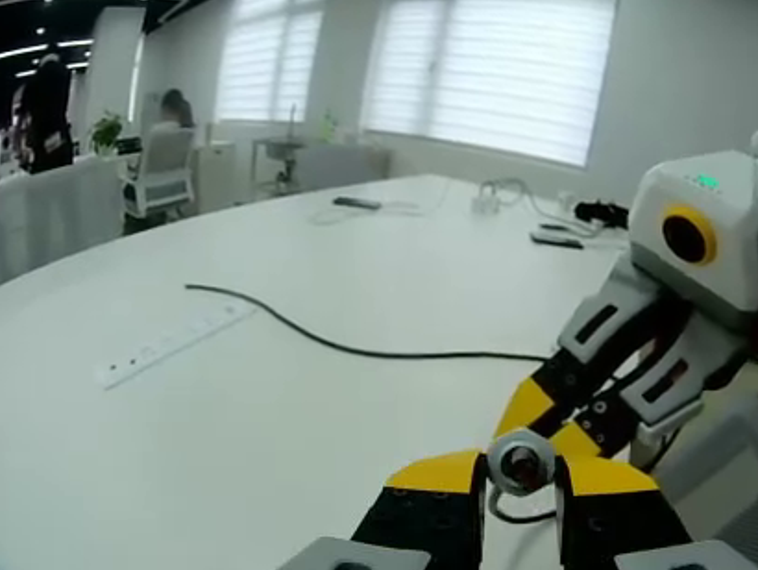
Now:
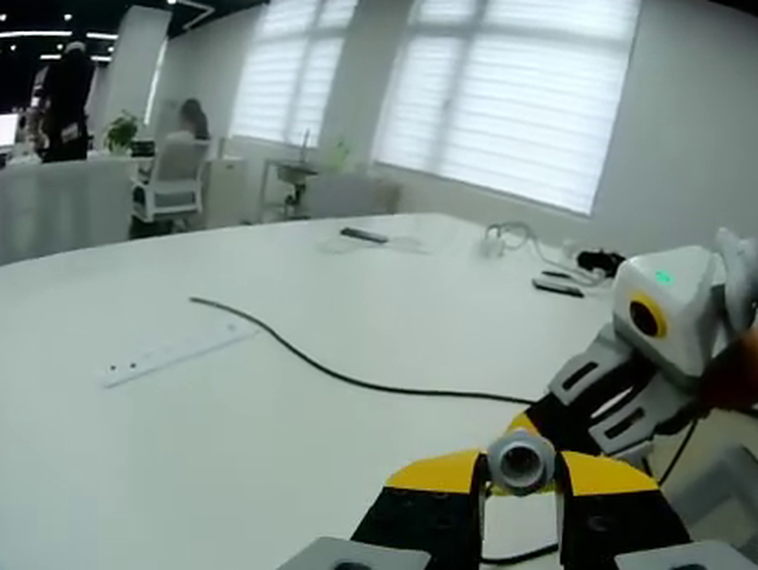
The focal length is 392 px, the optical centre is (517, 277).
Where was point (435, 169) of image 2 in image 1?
[425, 131]
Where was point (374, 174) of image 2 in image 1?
[364, 143]
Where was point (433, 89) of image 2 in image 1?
[417, 52]
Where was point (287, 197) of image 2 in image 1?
[278, 174]
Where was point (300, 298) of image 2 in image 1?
[296, 273]
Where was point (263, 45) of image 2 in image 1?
[241, 27]
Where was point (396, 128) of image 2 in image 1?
[382, 95]
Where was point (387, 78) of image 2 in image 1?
[369, 46]
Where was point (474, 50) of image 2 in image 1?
[456, 10]
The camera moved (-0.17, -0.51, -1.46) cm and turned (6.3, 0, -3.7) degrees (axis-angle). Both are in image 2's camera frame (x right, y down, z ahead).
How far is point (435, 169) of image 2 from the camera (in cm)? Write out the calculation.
Same point in image 1: (425, 131)
Lens distortion: too large to triangulate
Depth ≈ 283.1 cm
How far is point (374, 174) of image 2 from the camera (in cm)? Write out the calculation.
Same point in image 1: (364, 143)
Lens distortion: too large to triangulate
Depth ≈ 298.6 cm
